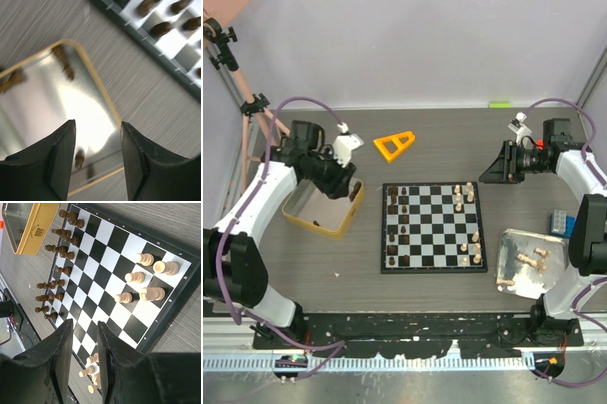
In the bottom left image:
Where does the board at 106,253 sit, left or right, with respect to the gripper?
Right
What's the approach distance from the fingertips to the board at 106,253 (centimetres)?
16.7 cm
